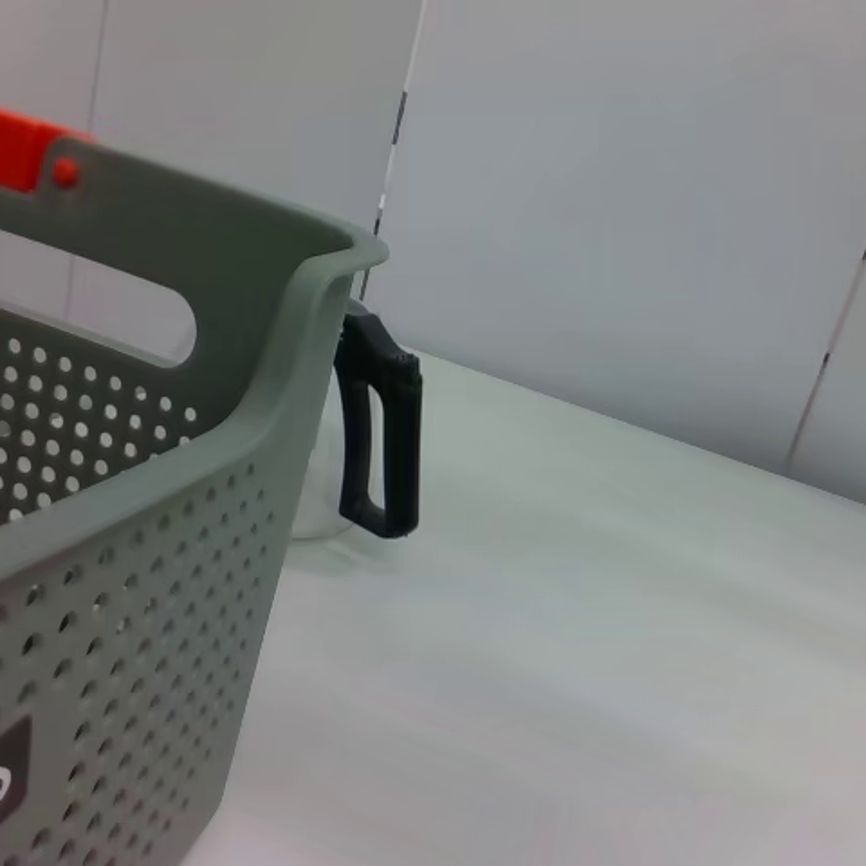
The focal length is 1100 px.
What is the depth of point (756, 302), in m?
0.87
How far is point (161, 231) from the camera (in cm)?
34.6
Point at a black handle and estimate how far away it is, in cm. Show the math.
Location: (370, 361)
Edges: (377, 318), (377, 534)
Size in pixels = 534 - 318 = 216 px
Physical size ≈ 10.8 cm
Distance = focal length · physical size / size in pixels = 1100 · 10.8 / 216 = 55.0 cm
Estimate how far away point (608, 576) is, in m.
0.61
